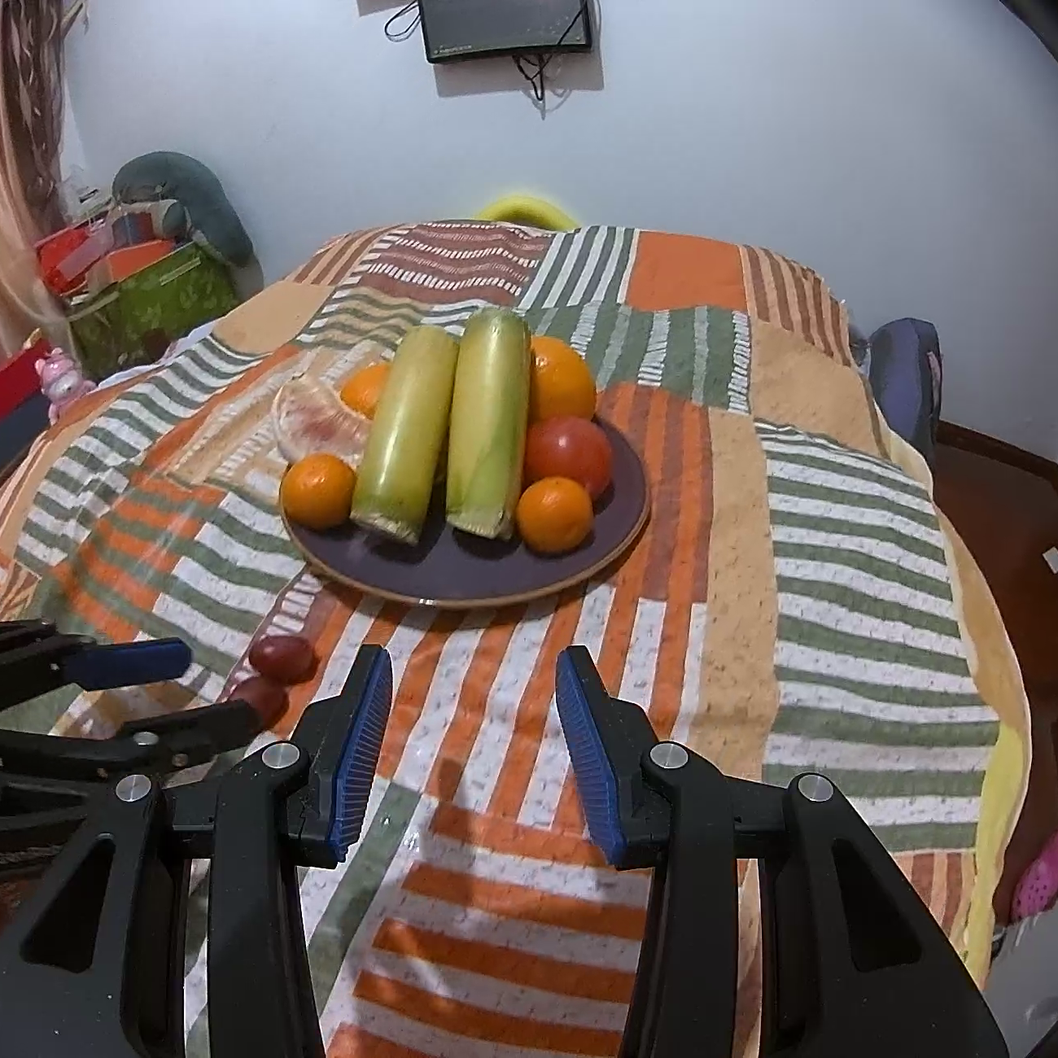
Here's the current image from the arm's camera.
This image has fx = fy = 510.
How far would I have to move to get from the red tomato at (x=567, y=446) to the round plate at (x=450, y=567) in a straight line? Round it.

3 inches

Quick check: the small orange at (x=554, y=512) wider than 0.55 inches? (Y/N)

Y

